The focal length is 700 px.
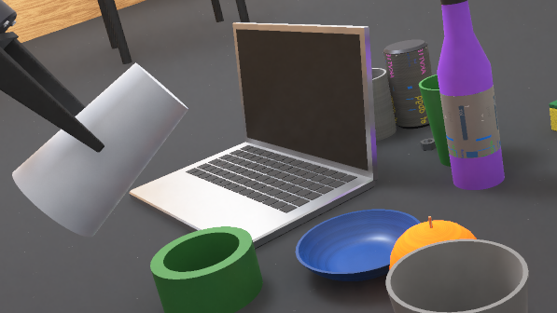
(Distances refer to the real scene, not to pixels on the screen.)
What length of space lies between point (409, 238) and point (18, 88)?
0.32m

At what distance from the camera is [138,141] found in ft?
1.58

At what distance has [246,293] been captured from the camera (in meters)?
0.67

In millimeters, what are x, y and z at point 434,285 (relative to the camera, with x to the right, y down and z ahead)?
(107, 89, 476)

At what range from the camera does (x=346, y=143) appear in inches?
34.98

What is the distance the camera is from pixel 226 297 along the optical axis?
660 mm

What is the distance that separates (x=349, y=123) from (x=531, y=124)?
26.9 cm

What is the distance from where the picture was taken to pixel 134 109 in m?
0.48

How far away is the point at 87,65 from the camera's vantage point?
7.299 ft

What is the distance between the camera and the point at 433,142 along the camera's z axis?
36.82 inches

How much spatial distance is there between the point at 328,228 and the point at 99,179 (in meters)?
0.32

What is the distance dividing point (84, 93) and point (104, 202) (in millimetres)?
1391

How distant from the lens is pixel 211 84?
160.3cm

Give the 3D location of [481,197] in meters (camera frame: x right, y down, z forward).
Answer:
(0.228, 0.046, 0.773)

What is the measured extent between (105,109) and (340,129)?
18.02 inches

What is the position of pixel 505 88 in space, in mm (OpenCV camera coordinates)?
(370, -112, 1117)

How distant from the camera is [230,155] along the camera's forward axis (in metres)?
1.06
